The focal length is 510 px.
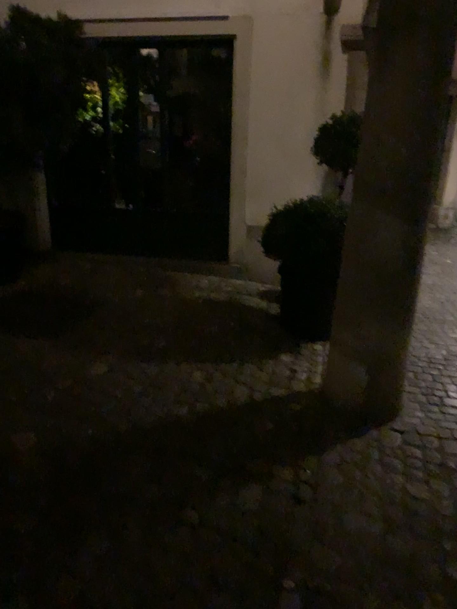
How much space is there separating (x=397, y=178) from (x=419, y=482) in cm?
135

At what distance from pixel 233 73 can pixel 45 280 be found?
2387mm

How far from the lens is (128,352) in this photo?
127 inches

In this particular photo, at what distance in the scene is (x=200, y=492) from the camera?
6.78 feet

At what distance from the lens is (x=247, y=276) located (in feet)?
15.6

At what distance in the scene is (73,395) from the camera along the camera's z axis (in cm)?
271

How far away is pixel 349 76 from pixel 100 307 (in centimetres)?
270

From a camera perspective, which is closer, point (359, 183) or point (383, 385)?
point (359, 183)

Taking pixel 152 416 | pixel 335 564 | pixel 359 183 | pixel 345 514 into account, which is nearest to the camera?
pixel 335 564

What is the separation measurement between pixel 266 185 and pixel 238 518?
313cm

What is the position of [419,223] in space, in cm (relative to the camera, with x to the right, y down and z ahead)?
(89, -34, 235)

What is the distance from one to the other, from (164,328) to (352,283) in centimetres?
157

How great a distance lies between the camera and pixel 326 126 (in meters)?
3.84

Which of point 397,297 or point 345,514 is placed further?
point 397,297

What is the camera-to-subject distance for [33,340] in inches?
131

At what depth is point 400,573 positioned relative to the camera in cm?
176

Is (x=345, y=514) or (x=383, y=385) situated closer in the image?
(x=345, y=514)

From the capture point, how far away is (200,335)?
11.6ft

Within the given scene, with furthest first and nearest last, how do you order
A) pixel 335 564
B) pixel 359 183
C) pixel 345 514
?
pixel 359 183, pixel 345 514, pixel 335 564

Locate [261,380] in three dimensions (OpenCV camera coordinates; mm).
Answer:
(204, 492, 3012)

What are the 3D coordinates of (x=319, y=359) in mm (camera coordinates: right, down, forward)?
(602, 405, 3340)

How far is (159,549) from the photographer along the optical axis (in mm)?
1776

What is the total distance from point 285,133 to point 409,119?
2.19 m
